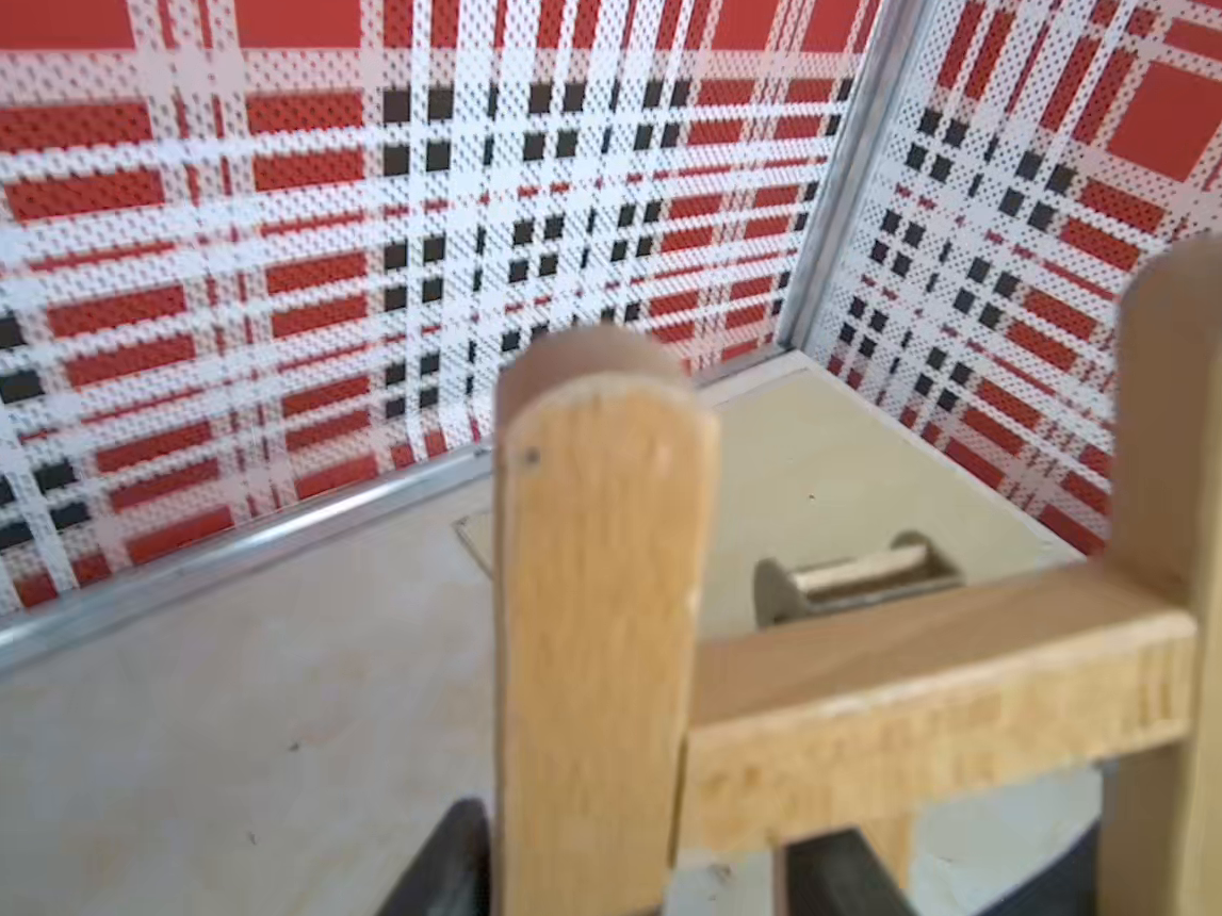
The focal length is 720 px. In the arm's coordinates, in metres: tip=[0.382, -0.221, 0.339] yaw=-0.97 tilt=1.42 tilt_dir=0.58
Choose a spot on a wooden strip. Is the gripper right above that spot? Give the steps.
Wooden strip: pixel (864, 714)
Spot straight below the gripper: (638, 836)
Offset right in the picture ≈ 0.017 m
Offset up in the picture ≈ -0.005 m (measured in the arm's xy plane; from this camera angle, the point appears above the landing spot)
Picture right, in the arm's axes = (cos(yaw), sin(yaw)) = (cos(-0.97), sin(-0.97)) = (0.565, -0.825)
Picture up, in the arm's axes = (-sin(yaw), cos(yaw)) = (0.825, 0.565)
Move = offset right · picture right + offset up · picture up = 0.017 · (0.565, -0.825) + (-0.005) · (0.825, 0.565) = (0.005, -0.017) m
Target = tip + move = (0.382, -0.221) + (0.005, -0.017) = (0.387, -0.238) m
Distance to move = √(0.005² + (-0.017)²) = 0.018 m
Lined up (within 0.02 m)? 0.018 < 0.02, so yes
